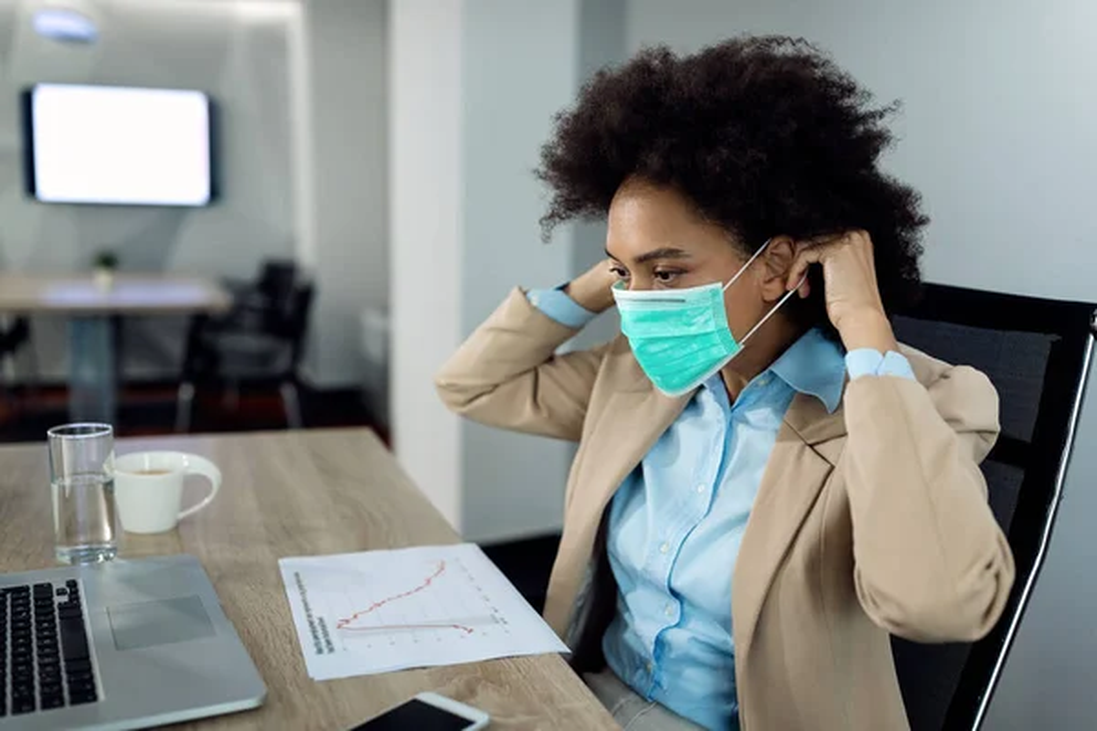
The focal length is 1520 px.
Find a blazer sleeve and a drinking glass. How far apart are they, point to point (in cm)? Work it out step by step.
Blazer sleeve: pixel (926, 507), depth ≈ 127.7 cm
Drinking glass: pixel (83, 492), depth ≈ 148.7 cm
Gap in the image plane ≈ 77.2 cm
Depth gap = 148.7 − 127.7 = 21.0 cm
Total distance = √(gap in the image plane² + depth gap²) = √(77.2² + 21.0²) = 80.0 cm
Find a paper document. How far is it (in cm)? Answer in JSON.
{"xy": [406, 609], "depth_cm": 137.5}
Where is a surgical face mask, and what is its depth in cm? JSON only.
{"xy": [682, 331], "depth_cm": 146.4}
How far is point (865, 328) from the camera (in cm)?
137.7
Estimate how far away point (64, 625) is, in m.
1.298
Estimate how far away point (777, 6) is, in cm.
229.4
